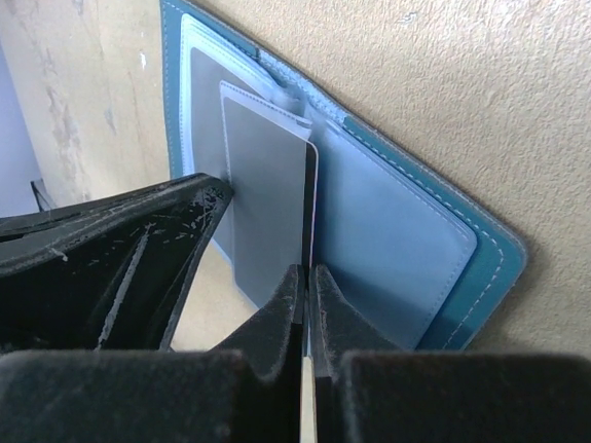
> Which one is deeper in the image, the surface at [82, 402] or the surface at [392, 274]?
The surface at [392, 274].
> Depth of the surface at [372, 311] from the viewer? (Unit: centimeters)
Around 14.0 centimeters.
> Which is farther from the spot the photo was taken from, the surface at [474, 79] or the surface at [219, 169]?
The surface at [219, 169].
> Check whether the distance from the camera to the surface at [581, 220] is below 4 centimeters.
No.
> Please determine how far apart the surface at [581, 220] and the surface at [372, 311] are. (Unit: centimeters)
Around 7.0 centimeters.
> From where this photo was taken, how far away is the surface at [562, 125]? (Unit: centimeters)
Around 8.2 centimeters.
> Not the pixel distance, the real one: how far is the surface at [392, 274] from the surface at [219, 169]? (Unit: centimeters)
Around 8.9 centimeters.
